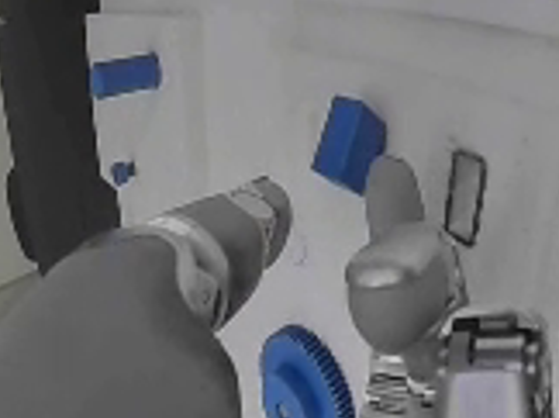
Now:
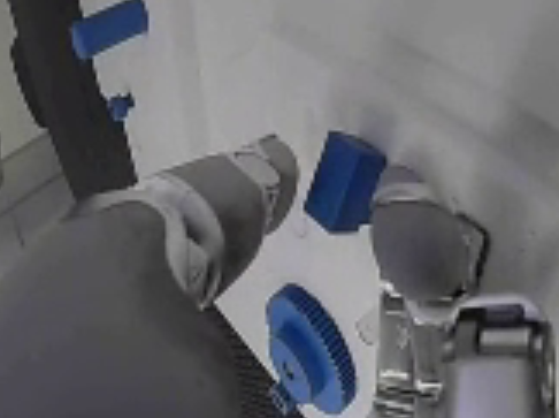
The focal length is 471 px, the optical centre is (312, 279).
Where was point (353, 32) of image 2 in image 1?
[352, 21]
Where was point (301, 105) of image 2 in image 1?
[306, 107]
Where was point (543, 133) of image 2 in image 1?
[517, 38]
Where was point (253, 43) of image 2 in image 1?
[259, 64]
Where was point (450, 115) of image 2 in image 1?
[439, 63]
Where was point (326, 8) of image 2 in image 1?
[328, 8]
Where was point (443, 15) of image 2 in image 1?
out of view
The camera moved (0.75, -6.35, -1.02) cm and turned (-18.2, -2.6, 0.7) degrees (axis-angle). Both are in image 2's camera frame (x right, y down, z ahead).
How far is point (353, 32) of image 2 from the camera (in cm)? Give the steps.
Same point in image 1: (352, 21)
Lens distortion: too large to triangulate
Depth ≈ 14.6 cm
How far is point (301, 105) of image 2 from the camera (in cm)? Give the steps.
Same point in image 1: (306, 107)
Lens distortion: too large to triangulate
Depth ≈ 18.1 cm
